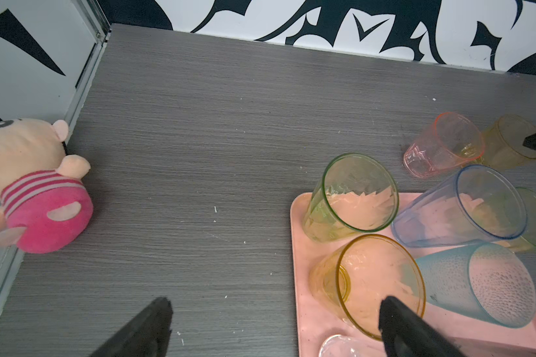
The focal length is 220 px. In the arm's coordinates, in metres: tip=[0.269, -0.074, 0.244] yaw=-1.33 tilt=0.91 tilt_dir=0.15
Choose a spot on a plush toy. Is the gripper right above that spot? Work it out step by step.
Plush toy: pixel (39, 200)
Spot straight below the gripper: (250, 302)
Error right in the picture ≈ -0.247 m
Error up in the picture ≈ 0.102 m
Picture right, in the arm's axes = (cos(yaw), sin(yaw)) = (cos(-1.33), sin(-1.33)) = (0.238, -0.971)
Picture up, in the arm's axes = (-sin(yaw), cos(yaw)) = (0.971, 0.238)
Move = error right × picture right + error up × picture up = -0.247 × (0.238, -0.971) + 0.102 × (0.971, 0.238) = (0.040, 0.264) m
Goal = tip + move = (0.269, -0.074) + (0.040, 0.264) = (0.309, 0.190) m
Length of the move = √(0.040² + 0.264²) = 0.267 m
Lined up (within 0.02 m)? 0.267 ≥ 0.02, so no
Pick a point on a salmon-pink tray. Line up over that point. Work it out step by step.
Salmon-pink tray: pixel (318, 323)
Spot straight below the gripper: (250, 302)
Error right in the picture ≈ 0.094 m
Error up in the picture ≈ -0.026 m
Picture right, in the arm's axes = (cos(yaw), sin(yaw)) = (cos(-1.33), sin(-1.33)) = (0.238, -0.971)
Picture up, in the arm's axes = (-sin(yaw), cos(yaw)) = (0.971, 0.238)
Move = error right × picture right + error up × picture up = 0.094 × (0.238, -0.971) + (-0.026) × (0.971, 0.238) = (-0.003, -0.097) m
Goal = tip + move = (0.269, -0.074) + (-0.003, -0.097) = (0.266, -0.171) m
Length of the move = √((-0.003)² + (-0.097)²) = 0.097 m
Lined up before the move (within 0.02 m)? 0.097 ≥ 0.02, so no
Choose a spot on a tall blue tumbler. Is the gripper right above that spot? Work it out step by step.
Tall blue tumbler: pixel (459, 206)
Spot straight below the gripper: (250, 302)
Error right in the picture ≈ 0.223 m
Error up in the picture ≈ 0.087 m
Picture right, in the arm's axes = (cos(yaw), sin(yaw)) = (cos(-1.33), sin(-1.33)) = (0.238, -0.971)
Picture up, in the arm's axes = (-sin(yaw), cos(yaw)) = (0.971, 0.238)
Move = error right × picture right + error up × picture up = 0.223 × (0.238, -0.971) + 0.087 × (0.971, 0.238) = (0.138, -0.196) m
Goal = tip + move = (0.269, -0.074) + (0.138, -0.196) = (0.407, -0.270) m
Length of the move = √(0.138² + (-0.196)²) = 0.240 m
Lined up (within 0.02 m)? 0.240 ≥ 0.02, so no
